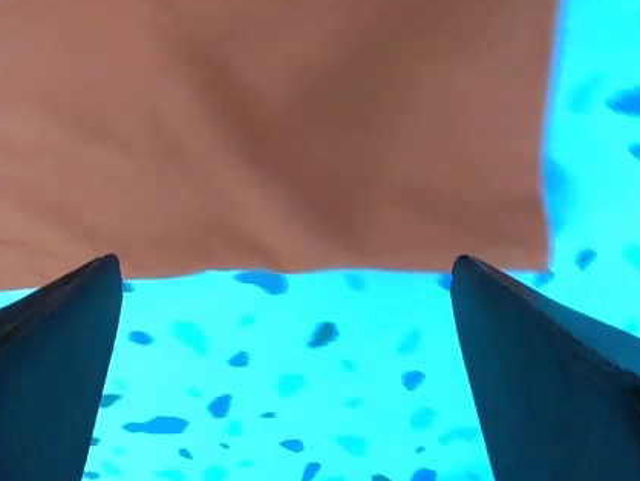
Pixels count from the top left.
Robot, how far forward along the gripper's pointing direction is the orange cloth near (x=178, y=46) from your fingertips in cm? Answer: 8.0
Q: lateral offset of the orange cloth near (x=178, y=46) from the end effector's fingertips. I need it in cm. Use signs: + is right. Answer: -3.5
